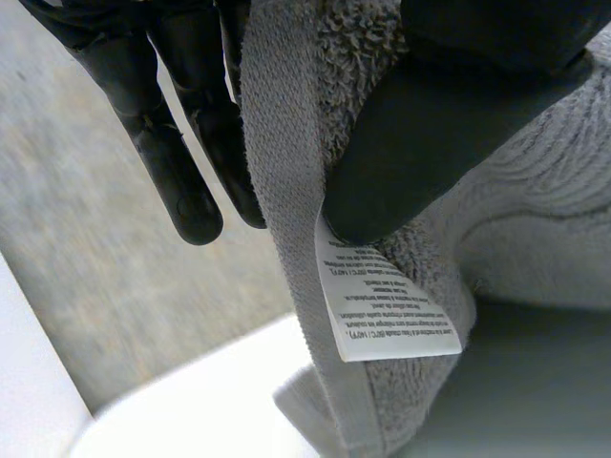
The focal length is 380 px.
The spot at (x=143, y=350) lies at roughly 557 millimeters from the camera.
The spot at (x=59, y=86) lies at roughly 516 millimeters from the camera.
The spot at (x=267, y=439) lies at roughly 339 millimeters from the camera.
